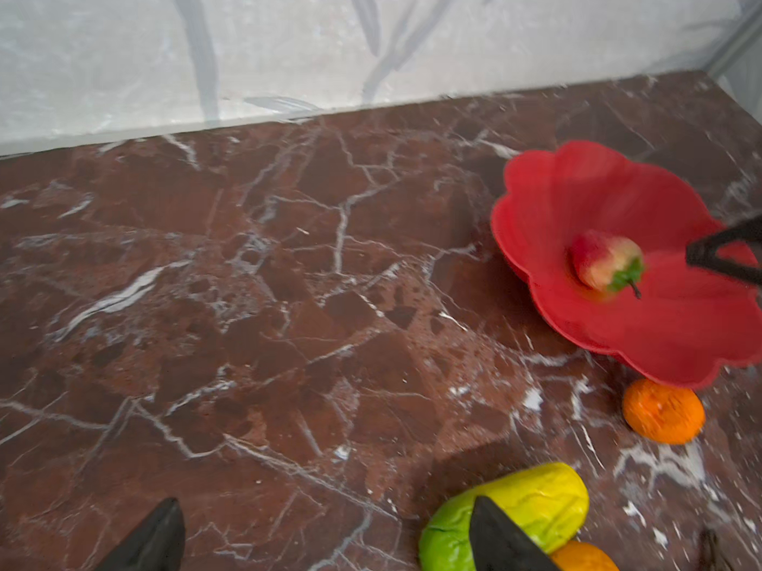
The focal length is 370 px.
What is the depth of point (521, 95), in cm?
51.1
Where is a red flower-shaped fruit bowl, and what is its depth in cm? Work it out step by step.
Pixel: (692, 327)
Edges: (558, 150), (703, 385)
Apparent size = √((703 − 558)² + (385 − 150)²) = 276 px
True size ≈ 24.5 cm
Distance = focal length × true size / apparent size = 370 × 24.5 / 276 = 32.8 cm
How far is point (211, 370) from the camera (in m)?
0.30
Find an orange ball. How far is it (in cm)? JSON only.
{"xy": [663, 411], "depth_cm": 28.7}
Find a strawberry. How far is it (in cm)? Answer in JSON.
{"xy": [605, 255], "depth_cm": 34.3}
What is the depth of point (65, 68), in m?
0.37
